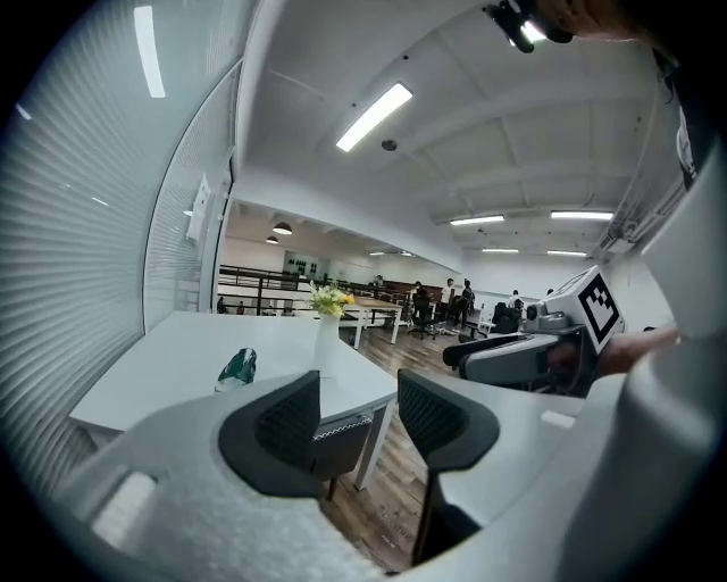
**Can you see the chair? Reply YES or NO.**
YES

